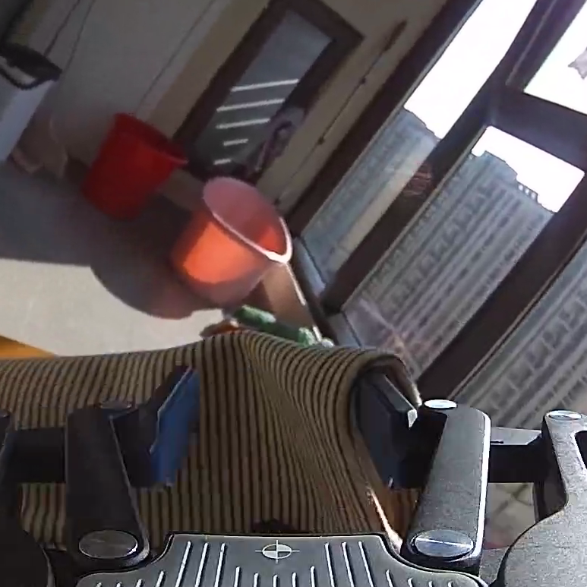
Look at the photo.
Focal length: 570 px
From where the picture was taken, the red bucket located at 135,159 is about 1.99 m away.
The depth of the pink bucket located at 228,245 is 1.92 m.
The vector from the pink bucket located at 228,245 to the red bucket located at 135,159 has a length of 0.46 m.
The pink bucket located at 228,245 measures 0.32 m across.
